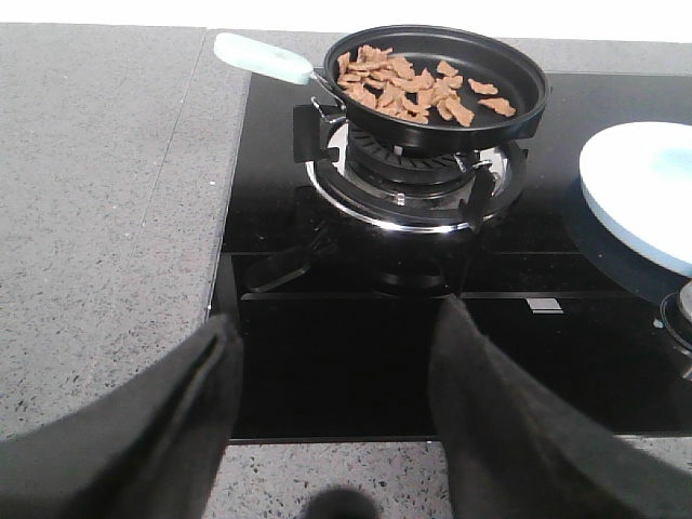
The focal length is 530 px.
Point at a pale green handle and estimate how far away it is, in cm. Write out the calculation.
Location: (239, 51)
Opposite edges: (214, 43), (311, 73)
Size in the image = sqrt((311 - 214)^2 + (73 - 43)^2) = 102 px
Actual size: about 6.3 cm
Depth = focal length * actual size / size in the image = 530 * 6.3 / 102 = 32.7 cm
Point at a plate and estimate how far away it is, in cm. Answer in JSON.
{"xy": [635, 164], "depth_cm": 44.8}
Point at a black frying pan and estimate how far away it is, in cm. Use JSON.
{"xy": [481, 58], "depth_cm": 43.9}
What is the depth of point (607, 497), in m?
0.063
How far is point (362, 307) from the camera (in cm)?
33.8
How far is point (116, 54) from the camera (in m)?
0.577
